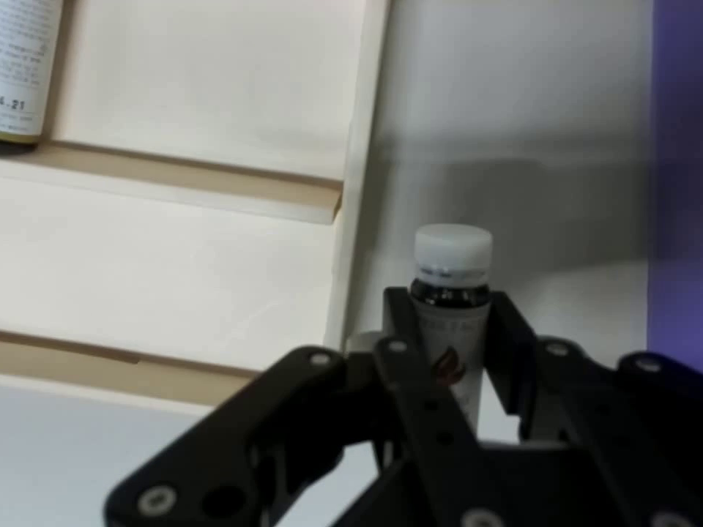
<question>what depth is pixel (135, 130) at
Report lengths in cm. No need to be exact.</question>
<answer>20</answer>
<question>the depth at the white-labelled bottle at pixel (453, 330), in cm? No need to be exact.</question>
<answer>16</answer>
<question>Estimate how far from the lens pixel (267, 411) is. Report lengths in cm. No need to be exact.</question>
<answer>10</answer>
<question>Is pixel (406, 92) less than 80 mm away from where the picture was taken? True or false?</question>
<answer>false</answer>
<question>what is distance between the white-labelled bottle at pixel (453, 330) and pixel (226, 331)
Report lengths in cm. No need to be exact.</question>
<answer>11</answer>
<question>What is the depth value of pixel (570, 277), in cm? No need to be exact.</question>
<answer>21</answer>
